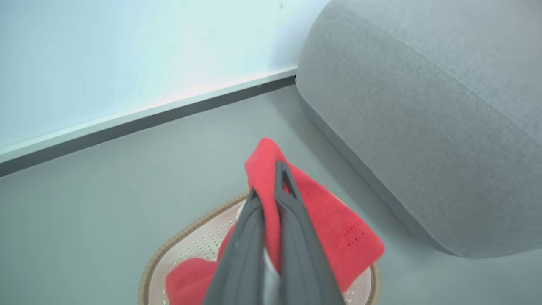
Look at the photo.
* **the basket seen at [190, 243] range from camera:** 0.31 m.
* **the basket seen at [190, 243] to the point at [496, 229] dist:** 0.44 m.
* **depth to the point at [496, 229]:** 0.27 m.
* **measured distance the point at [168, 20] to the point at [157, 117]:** 0.24 m.
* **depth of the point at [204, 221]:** 0.30 m.
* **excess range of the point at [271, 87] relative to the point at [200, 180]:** 0.19 m.
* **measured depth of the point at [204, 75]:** 0.52 m.
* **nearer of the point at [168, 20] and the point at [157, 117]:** The point at [168, 20].
